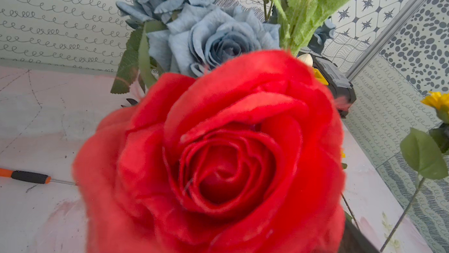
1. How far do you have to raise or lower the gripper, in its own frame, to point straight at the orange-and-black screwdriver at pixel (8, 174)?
Down 14.4 centimetres.
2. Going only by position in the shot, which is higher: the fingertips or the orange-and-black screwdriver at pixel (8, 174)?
The orange-and-black screwdriver at pixel (8, 174).
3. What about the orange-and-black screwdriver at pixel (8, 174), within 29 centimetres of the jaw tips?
No.
